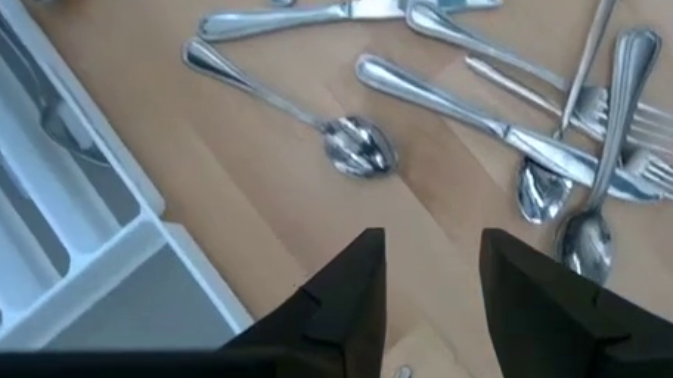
> Which half of the frame is the better place to drop a tool that must not touch the part of the white tray located at x=73, y=262, left or right?
A: left
B: right
B
> Suppose I mirror this picture across its horizontal axis. Would the white tray located at x=73, y=262 then appear on the left or right?
A: right
B: left
B
